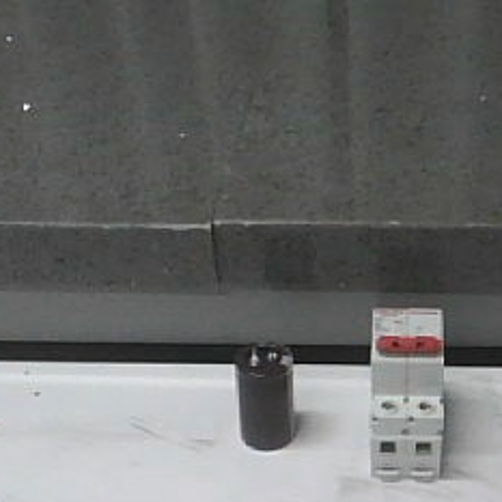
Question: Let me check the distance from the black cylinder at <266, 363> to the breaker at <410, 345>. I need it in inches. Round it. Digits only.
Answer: 3

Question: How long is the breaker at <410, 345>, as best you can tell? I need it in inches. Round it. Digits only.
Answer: 3

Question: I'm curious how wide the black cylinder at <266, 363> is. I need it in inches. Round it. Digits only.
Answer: 1

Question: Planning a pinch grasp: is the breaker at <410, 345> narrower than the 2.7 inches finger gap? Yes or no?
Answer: yes

